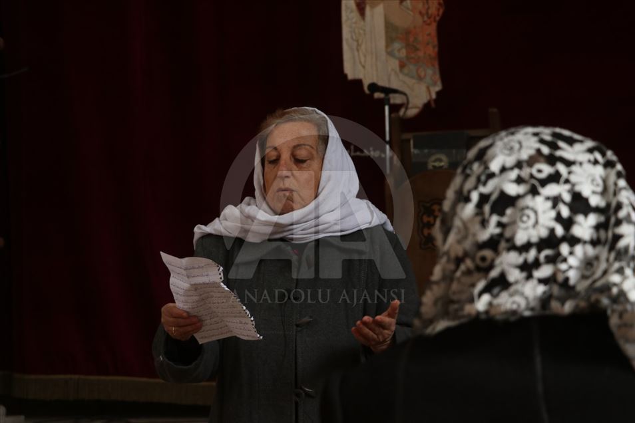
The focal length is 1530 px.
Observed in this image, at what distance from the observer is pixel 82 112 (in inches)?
338

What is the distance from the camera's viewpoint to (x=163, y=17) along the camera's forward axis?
8.45 metres

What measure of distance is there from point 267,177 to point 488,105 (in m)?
4.22

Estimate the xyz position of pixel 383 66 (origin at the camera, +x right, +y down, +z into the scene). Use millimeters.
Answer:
(342, -759, 7984)

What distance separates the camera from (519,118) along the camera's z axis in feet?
26.2

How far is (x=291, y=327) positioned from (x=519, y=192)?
1703 millimetres

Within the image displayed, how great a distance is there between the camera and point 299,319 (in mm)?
3588

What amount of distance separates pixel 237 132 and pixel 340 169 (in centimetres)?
446

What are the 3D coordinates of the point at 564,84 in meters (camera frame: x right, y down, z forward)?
(1.27, -0.65, 7.87)

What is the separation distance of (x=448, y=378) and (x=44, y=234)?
272 inches

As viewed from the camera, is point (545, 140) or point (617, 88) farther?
point (617, 88)

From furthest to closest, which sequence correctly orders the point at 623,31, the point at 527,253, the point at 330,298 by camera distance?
the point at 623,31
the point at 330,298
the point at 527,253

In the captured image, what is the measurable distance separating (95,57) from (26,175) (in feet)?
2.58

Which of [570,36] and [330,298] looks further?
[570,36]

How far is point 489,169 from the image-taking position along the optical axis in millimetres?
2000

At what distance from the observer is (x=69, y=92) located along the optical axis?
862cm

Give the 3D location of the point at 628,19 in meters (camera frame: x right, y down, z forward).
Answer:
(1.56, -0.96, 7.65)

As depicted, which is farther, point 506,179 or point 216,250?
point 216,250

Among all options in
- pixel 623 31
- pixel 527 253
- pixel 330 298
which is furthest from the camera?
pixel 623 31

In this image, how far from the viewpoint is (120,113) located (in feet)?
28.0

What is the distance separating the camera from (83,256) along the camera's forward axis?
855cm

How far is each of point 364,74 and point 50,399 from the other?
253 cm

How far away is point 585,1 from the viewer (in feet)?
25.4
